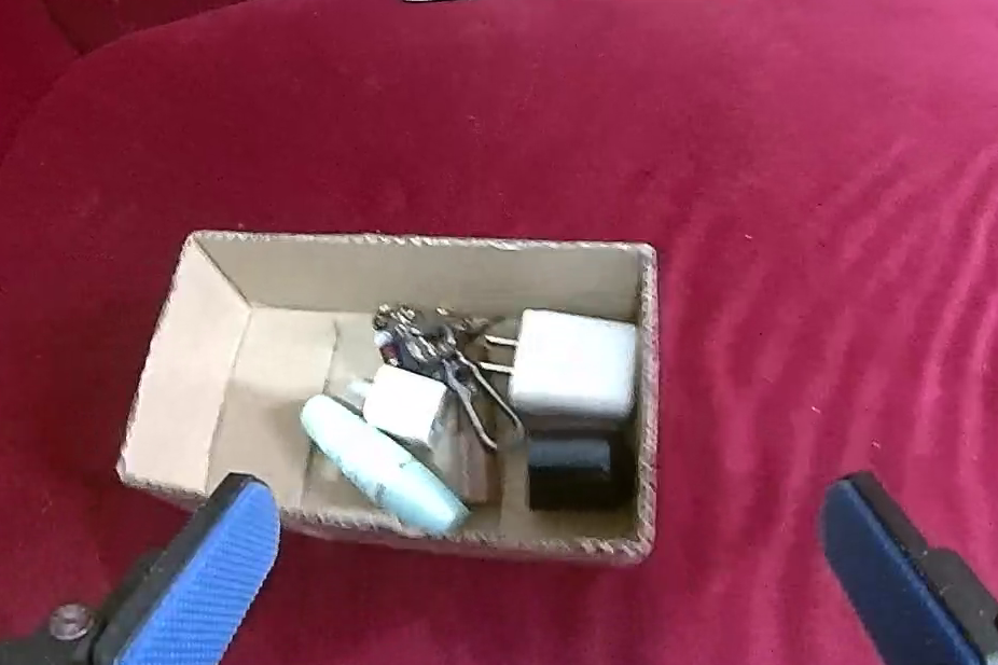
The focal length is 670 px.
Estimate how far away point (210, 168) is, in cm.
38.2
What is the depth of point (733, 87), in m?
0.379
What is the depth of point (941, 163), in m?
0.344
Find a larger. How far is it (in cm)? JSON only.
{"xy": [572, 368], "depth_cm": 27.2}
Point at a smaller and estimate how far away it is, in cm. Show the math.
Location: (407, 400)
Endpoints: (368, 379), (443, 427)
Size in the image = sqrt((443 - 368)^2 + (427 - 379)^2) = 89 px
True size: about 3.9 cm
Depth = focal length * true size / size in the image = 670 * 3.9 / 89 = 29.4 cm
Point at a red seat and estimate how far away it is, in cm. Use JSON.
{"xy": [836, 209], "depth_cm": 33.5}
